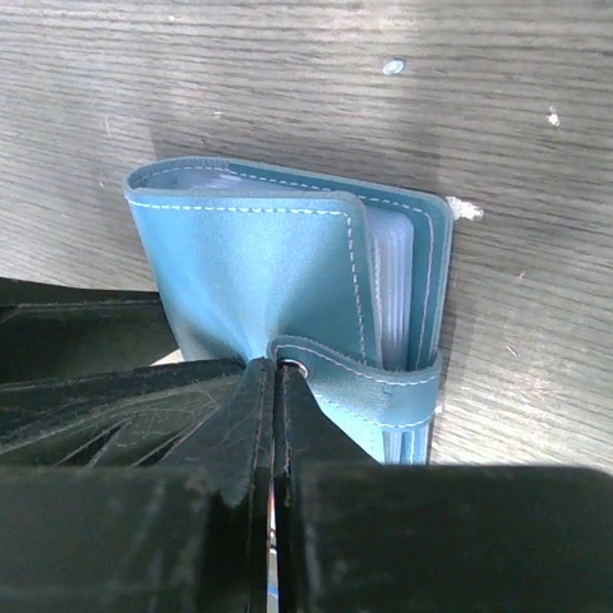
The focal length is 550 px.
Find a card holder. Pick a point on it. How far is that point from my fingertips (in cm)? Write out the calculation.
Where the fingertips would meet: pixel (276, 371), depth ≈ 14.9 cm
Card holder: pixel (259, 243), depth ≈ 12.8 cm
Ahead = object depth − fingertip depth = 12.8 − 14.9 = -2.1 cm
Right of the fingertips ≈ -0.3 cm
Down from the fingertips ≈ -3.2 cm
Distance = √(ahead² + right² + down²) = √((-2.1)² + (-0.3)² + (-3.2)²) = 3.8 cm
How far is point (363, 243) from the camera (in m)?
0.116
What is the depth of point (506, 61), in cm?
9.6
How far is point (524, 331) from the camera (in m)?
0.127
